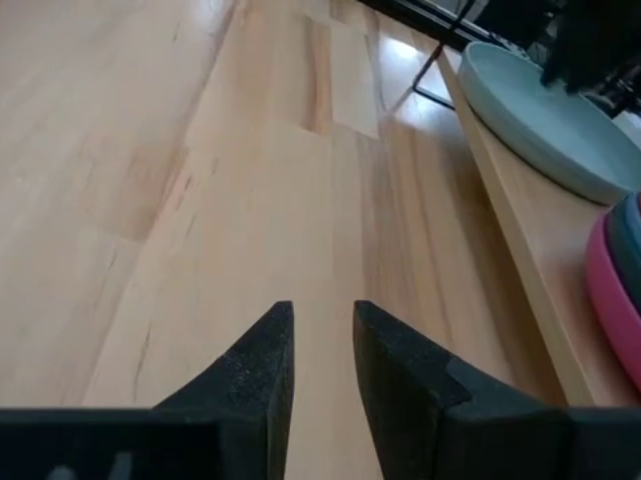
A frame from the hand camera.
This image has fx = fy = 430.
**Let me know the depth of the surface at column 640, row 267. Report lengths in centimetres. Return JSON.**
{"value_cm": 18.9}

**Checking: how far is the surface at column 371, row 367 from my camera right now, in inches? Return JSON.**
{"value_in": 3.5}

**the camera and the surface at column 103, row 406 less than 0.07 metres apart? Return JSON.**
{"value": false}

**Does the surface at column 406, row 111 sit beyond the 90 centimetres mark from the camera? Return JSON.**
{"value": false}

